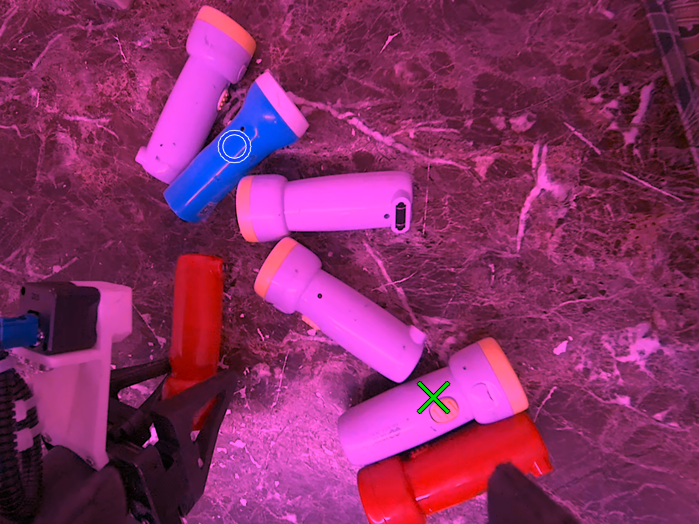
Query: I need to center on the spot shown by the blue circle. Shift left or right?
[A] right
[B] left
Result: [B]
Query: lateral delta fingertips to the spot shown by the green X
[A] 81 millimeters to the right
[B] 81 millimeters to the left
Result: [A]
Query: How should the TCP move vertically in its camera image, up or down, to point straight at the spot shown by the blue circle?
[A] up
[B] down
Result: [A]
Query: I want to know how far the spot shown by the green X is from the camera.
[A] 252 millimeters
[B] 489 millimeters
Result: [A]
